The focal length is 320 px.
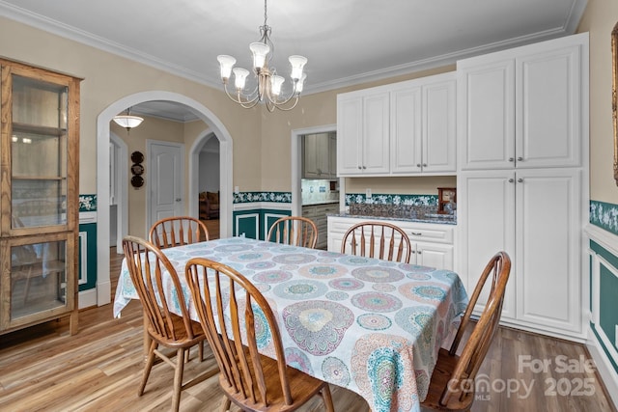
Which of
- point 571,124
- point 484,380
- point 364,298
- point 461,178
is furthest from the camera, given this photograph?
point 461,178

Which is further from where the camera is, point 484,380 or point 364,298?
point 484,380

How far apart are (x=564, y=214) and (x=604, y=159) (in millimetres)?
535

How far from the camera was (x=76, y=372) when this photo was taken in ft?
6.62

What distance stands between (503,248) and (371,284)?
1.75 m

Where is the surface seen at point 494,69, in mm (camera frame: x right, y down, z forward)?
(1522, -1115, 2600)

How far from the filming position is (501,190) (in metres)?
2.60

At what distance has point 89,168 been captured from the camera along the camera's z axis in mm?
3061

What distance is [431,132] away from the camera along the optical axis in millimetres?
3135

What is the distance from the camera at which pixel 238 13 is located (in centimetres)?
260

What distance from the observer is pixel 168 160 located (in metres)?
6.02

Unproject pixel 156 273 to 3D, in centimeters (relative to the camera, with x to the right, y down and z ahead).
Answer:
(-69, 31, 145)

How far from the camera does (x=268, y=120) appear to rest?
4.88 m

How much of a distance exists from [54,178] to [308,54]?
2.58 metres

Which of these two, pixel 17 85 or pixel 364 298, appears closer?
pixel 364 298

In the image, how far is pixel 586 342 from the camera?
2.33 m

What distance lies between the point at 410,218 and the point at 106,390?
2.70 meters

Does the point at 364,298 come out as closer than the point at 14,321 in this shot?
Yes

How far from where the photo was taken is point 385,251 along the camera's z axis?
3117 mm

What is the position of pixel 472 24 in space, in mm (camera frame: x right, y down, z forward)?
(1410, -1564, 2734)

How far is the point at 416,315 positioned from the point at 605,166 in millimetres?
1795

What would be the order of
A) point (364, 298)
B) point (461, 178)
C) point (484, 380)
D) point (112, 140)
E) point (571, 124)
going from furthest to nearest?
point (112, 140) > point (461, 178) > point (571, 124) > point (484, 380) > point (364, 298)

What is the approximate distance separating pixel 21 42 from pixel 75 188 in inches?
52.7
